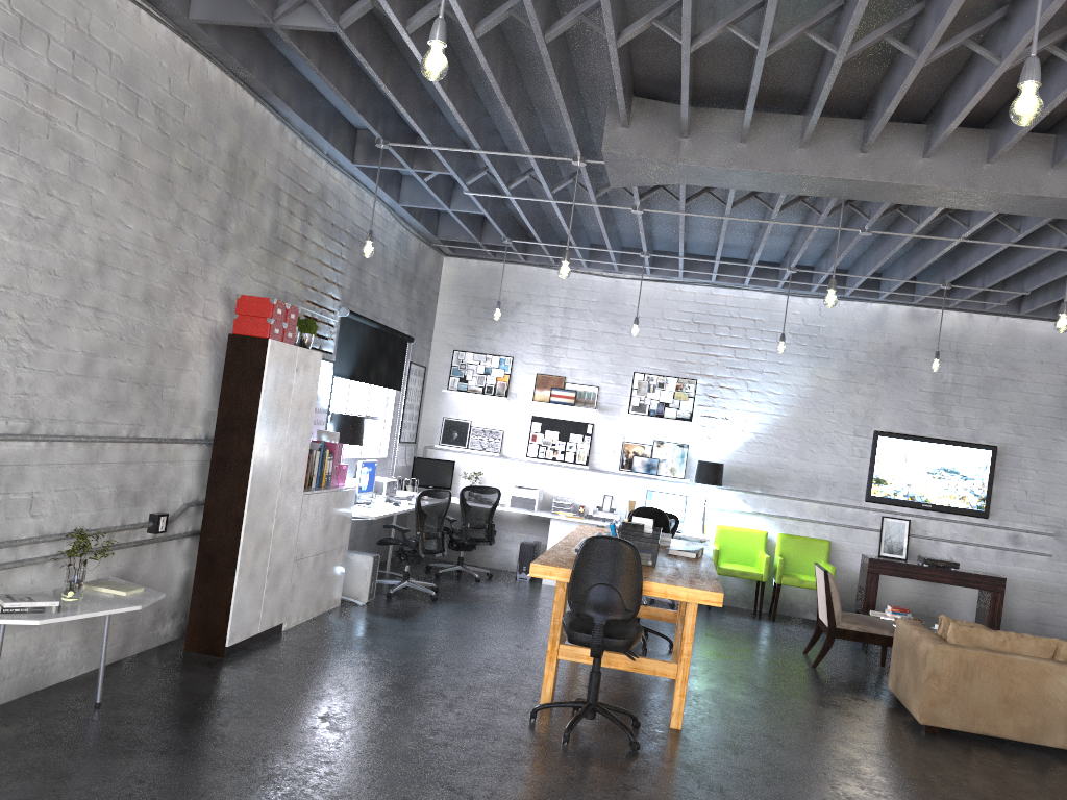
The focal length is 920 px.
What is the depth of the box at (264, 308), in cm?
601.4
